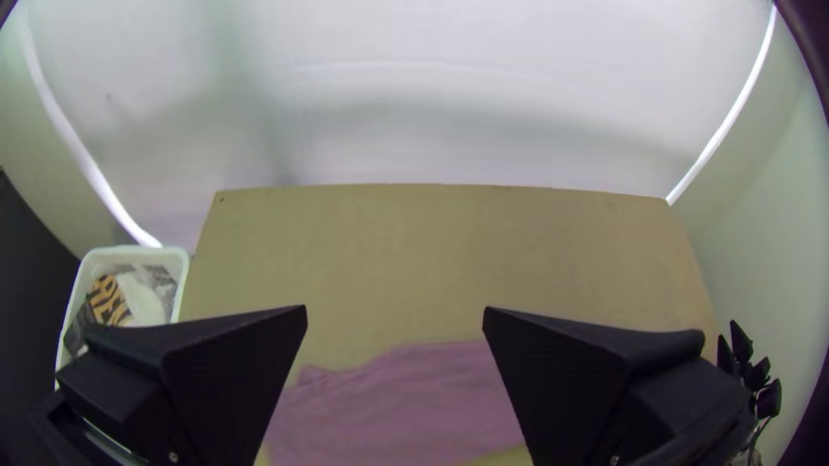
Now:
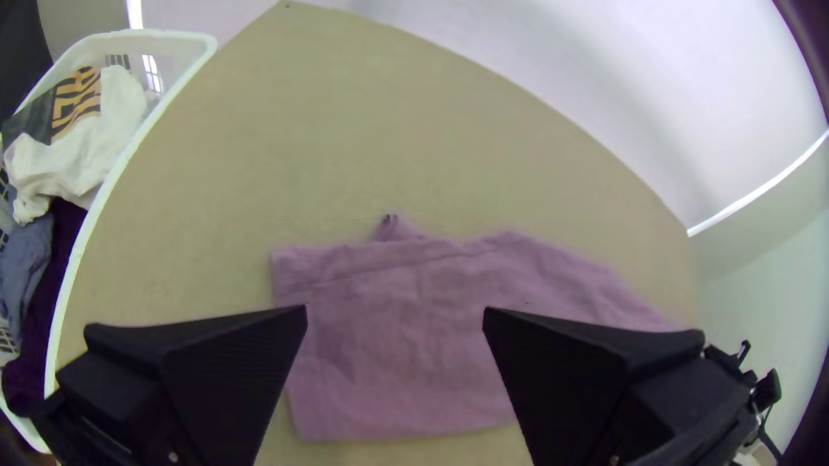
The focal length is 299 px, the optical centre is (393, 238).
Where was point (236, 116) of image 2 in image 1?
hidden
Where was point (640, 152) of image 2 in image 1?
[582, 160]
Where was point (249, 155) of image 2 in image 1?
hidden
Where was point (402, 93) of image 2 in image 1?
[315, 262]
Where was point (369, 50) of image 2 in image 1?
[286, 227]
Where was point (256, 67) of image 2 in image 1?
[218, 278]
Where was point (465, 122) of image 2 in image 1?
[368, 263]
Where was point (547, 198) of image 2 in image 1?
[451, 297]
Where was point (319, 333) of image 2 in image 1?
[298, 440]
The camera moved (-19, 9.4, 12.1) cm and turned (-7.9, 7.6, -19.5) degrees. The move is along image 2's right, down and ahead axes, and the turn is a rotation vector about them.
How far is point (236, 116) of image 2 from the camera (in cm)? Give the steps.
Match in image 1: hidden, so can't triangulate
Depth by eye ≈ 24.3 cm
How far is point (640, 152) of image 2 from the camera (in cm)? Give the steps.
Match in image 1: (582, 160)
Lens distortion: too large to triangulate
Depth by eye ≈ 55.5 cm
